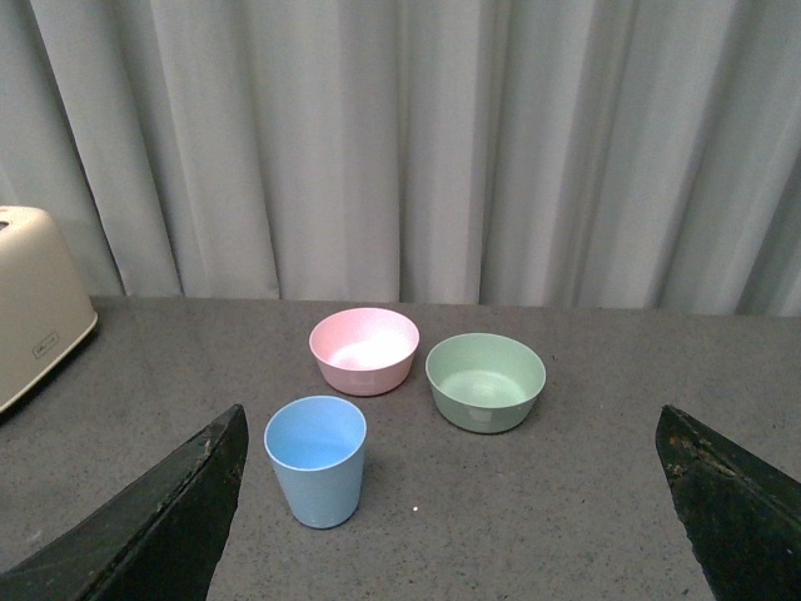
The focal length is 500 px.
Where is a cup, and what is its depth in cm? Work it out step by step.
Location: (316, 437)
Edges: (315, 396), (315, 527)
Span in pixels = 527 - 396 = 131 px
Actual span ≈ 10.2 cm
Depth = focal length * actual span / span in pixels = 500 * 10.2 / 131 = 38.9 cm
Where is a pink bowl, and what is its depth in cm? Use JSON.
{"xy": [363, 347], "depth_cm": 59.9}
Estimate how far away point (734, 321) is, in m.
0.67
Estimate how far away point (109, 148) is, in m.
0.59
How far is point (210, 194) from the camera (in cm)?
62.6
